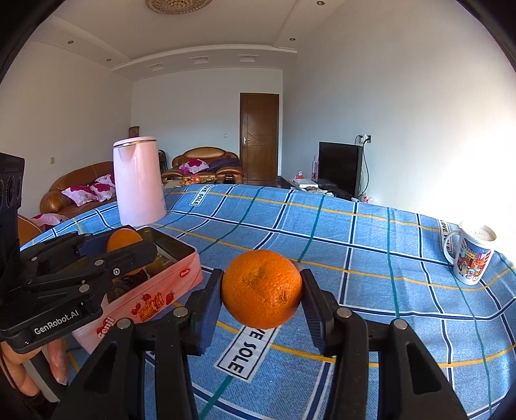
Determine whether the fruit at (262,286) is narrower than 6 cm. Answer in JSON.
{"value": true}

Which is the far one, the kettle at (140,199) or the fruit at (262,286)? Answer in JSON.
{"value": "kettle"}

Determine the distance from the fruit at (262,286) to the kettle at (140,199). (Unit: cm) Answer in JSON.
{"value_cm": 44.0}

